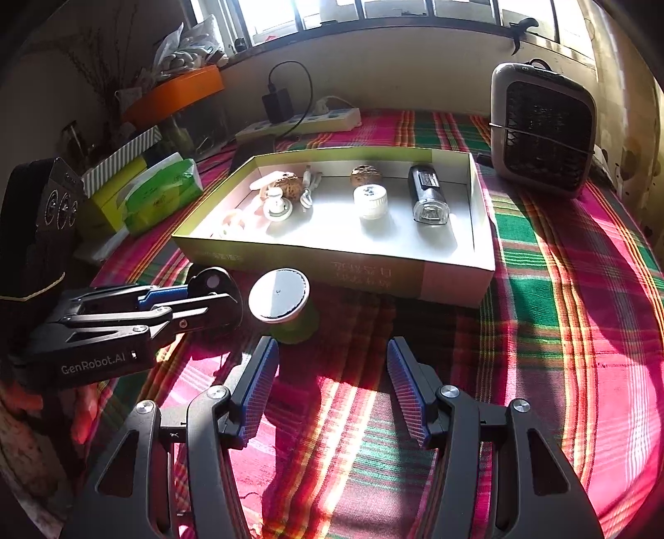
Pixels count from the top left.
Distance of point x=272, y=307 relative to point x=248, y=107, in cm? 62cm.
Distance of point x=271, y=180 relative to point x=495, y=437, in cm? 26cm.
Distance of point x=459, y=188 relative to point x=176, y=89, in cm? 56cm.
